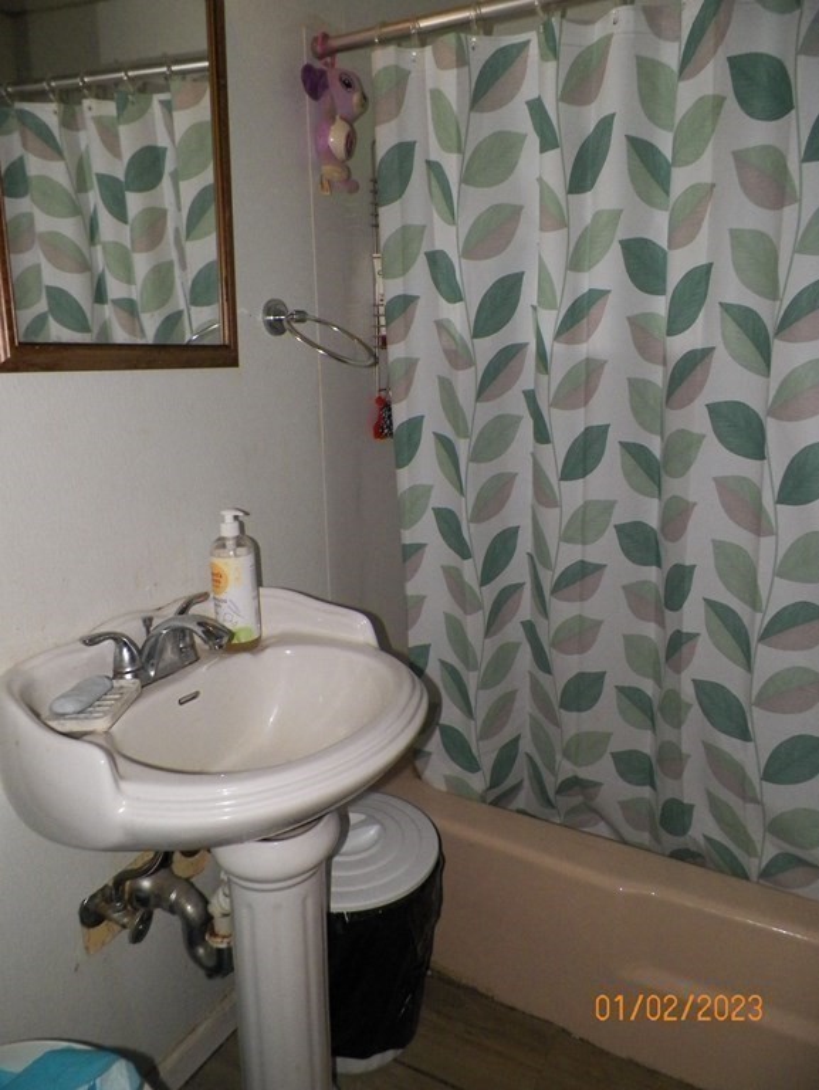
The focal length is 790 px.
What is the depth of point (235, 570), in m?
1.210
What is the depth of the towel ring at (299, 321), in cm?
137.3
